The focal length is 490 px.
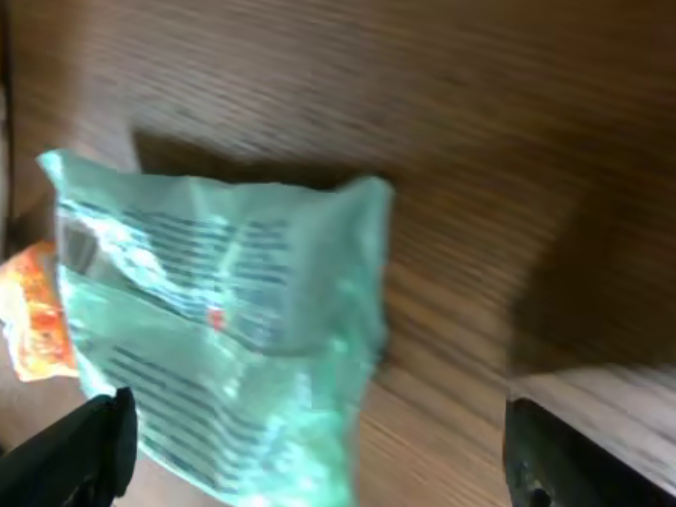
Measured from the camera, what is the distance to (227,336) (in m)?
0.118

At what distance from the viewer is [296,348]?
0.111 meters

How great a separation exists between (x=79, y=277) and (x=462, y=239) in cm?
10.9

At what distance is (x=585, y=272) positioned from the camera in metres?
0.094

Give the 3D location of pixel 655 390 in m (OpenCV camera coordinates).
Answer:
(0.059, 0.026, 0.095)

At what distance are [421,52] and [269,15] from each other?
0.038m

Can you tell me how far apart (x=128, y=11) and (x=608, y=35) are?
0.119 metres

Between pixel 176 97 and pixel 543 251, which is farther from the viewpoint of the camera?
pixel 176 97

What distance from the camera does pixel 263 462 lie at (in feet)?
0.394

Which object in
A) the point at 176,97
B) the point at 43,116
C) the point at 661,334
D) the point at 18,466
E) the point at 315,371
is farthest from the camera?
the point at 43,116

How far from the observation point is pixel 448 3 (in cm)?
8.9

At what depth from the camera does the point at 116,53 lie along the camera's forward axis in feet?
0.465

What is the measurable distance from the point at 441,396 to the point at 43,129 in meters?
0.169

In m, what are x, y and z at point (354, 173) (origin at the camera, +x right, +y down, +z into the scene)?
(0.004, -0.018, 0.113)

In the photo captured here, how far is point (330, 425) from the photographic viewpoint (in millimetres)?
117

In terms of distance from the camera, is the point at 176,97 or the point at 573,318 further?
the point at 176,97

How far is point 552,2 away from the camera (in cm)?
8.1

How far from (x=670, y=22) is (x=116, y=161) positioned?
0.151 m

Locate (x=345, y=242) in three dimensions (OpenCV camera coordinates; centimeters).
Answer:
(0.1, -0.3, 11.0)

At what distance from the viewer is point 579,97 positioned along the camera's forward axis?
3.31 inches

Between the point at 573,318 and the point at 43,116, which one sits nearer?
the point at 573,318

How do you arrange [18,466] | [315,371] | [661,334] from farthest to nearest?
[315,371] > [661,334] > [18,466]

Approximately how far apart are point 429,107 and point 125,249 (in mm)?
87
